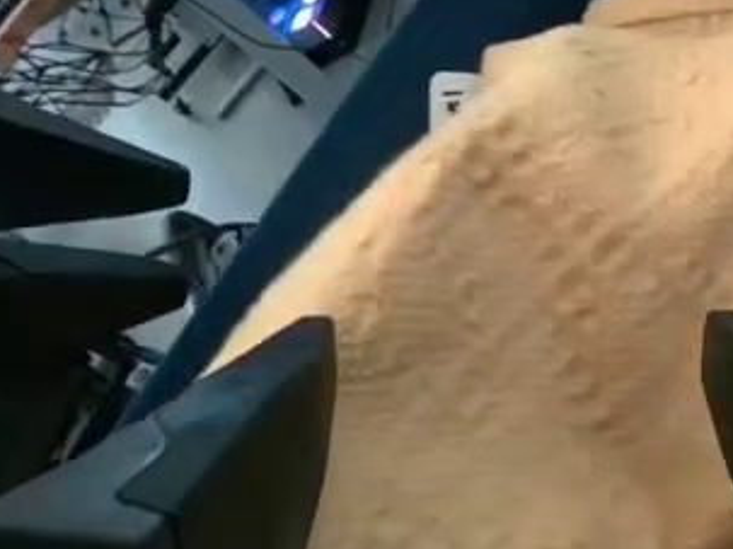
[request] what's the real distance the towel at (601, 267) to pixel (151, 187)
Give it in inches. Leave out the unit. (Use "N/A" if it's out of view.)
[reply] 5.5
